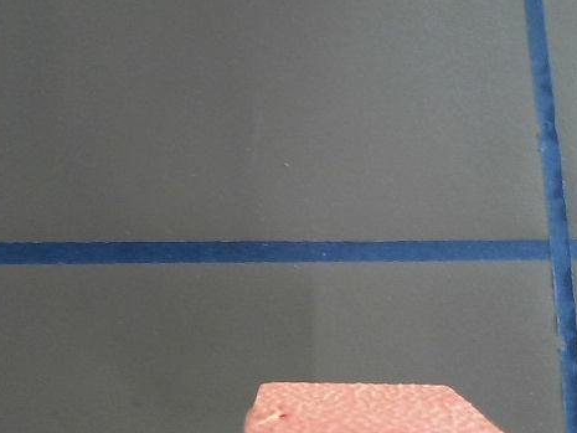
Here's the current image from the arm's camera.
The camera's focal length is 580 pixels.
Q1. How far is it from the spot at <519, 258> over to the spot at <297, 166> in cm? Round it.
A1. Roughly 11 cm in a straight line.

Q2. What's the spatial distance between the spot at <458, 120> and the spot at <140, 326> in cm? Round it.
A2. Just about 18 cm.

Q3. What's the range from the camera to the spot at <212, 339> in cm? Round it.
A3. Looks like 26 cm.

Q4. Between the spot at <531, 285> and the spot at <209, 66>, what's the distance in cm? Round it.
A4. About 19 cm apart.

